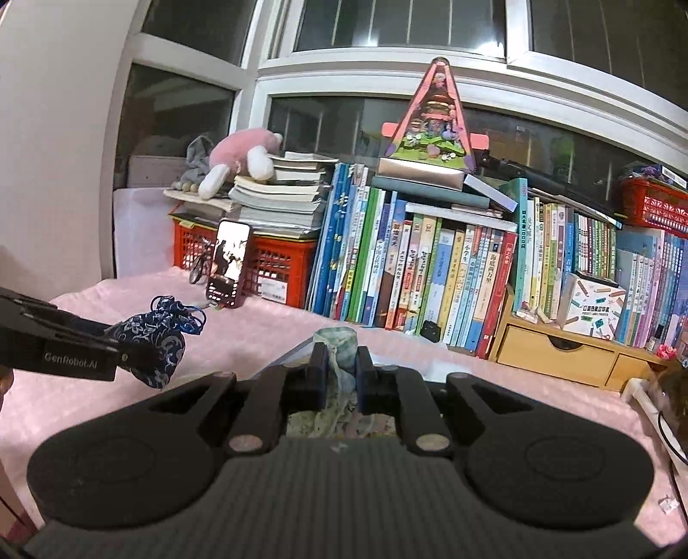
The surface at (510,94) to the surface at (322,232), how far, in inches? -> 20.8
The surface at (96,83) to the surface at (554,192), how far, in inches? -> 35.3
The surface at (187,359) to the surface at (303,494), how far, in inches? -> 16.3
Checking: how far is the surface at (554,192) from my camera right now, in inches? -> 19.2
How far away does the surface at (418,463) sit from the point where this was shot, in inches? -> 1.9
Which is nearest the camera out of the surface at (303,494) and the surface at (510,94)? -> surface at (303,494)
